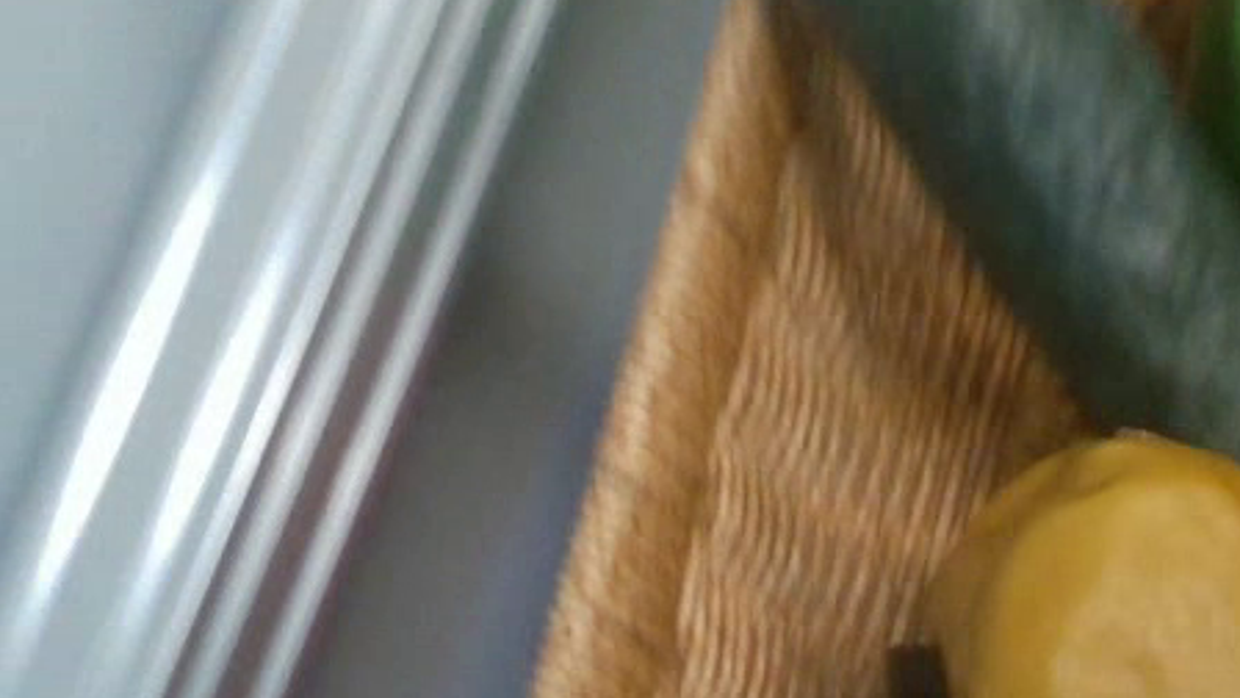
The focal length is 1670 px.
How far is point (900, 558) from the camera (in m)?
0.285
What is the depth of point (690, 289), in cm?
27.4
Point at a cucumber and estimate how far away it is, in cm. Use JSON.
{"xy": [1031, 103], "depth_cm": 22.6}
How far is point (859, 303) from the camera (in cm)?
28.9
